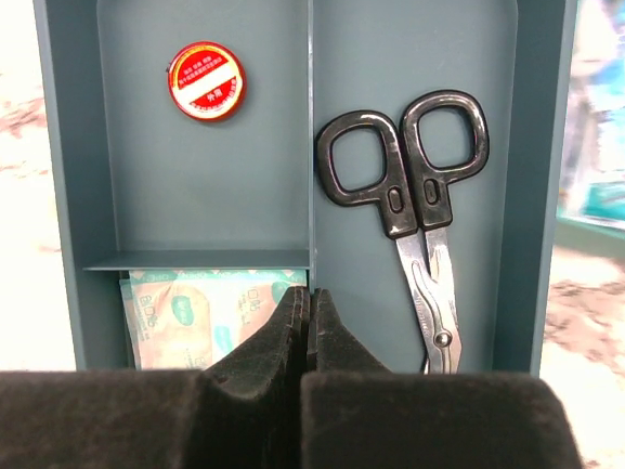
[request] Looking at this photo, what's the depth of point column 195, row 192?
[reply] ~16.0 cm.
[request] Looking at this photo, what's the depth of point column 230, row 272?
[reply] ~15.6 cm.
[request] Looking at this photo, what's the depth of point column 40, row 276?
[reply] ~34.8 cm.
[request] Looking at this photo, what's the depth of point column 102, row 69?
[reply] ~15.0 cm.
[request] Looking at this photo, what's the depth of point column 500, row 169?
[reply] ~16.2 cm.
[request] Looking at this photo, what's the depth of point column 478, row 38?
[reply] ~15.5 cm.
